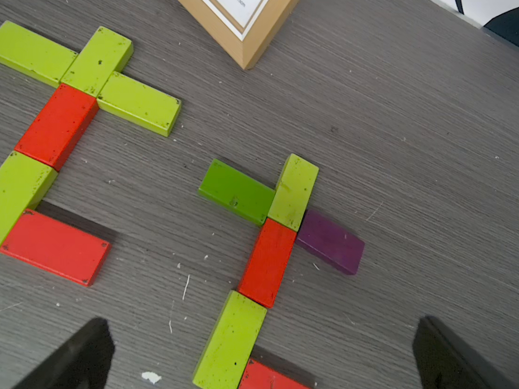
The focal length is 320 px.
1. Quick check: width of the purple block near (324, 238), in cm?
Maybe 3.1cm.
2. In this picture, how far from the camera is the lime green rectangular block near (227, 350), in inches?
Maybe 8.7in.
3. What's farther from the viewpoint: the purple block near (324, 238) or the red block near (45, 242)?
It would be the purple block.
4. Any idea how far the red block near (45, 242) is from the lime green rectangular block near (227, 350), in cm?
Around 14.2cm.
